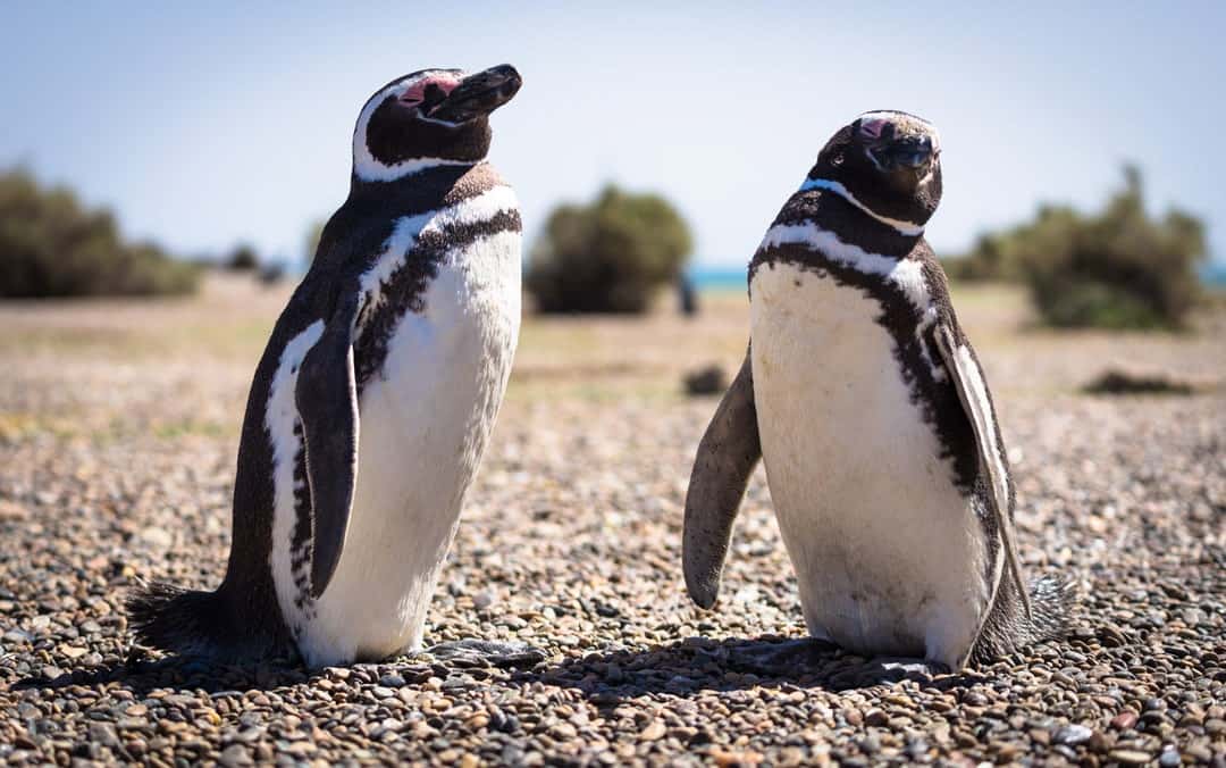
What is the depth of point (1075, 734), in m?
2.879
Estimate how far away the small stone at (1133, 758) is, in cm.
277.3
